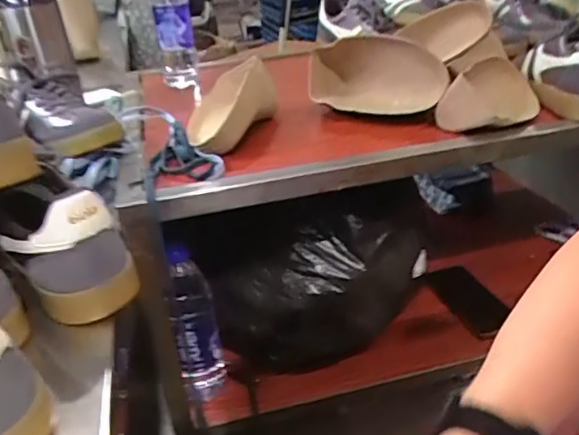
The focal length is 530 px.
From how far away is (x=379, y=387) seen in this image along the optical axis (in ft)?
2.387

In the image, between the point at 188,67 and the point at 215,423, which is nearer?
the point at 215,423

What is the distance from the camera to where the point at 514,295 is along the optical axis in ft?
3.084

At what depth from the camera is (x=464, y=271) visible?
94.7 centimetres

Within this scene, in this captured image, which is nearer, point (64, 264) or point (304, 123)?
point (64, 264)

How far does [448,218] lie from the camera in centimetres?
109.2

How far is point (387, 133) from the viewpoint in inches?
26.57

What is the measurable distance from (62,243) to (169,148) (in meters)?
0.272

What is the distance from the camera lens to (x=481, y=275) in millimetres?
953

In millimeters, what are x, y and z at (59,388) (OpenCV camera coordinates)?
(-202, 150, 468)

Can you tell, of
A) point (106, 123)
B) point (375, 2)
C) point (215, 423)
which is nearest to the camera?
point (106, 123)

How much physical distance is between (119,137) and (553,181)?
2.965ft

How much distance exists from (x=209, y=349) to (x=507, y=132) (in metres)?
0.445

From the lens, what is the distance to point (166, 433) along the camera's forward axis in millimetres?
1159

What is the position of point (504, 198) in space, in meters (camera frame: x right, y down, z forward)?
(0.452, -0.040, 1.119)

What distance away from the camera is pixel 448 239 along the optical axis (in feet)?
3.599

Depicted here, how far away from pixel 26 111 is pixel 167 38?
360mm

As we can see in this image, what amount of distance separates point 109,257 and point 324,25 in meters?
0.695

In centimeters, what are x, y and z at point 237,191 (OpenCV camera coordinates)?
(-5.3, -2.7, 53.7)

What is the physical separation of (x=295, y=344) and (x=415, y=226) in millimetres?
231

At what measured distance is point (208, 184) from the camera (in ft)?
1.811

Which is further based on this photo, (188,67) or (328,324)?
(188,67)

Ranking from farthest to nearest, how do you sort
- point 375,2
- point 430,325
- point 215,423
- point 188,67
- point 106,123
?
1. point 188,67
2. point 375,2
3. point 430,325
4. point 215,423
5. point 106,123
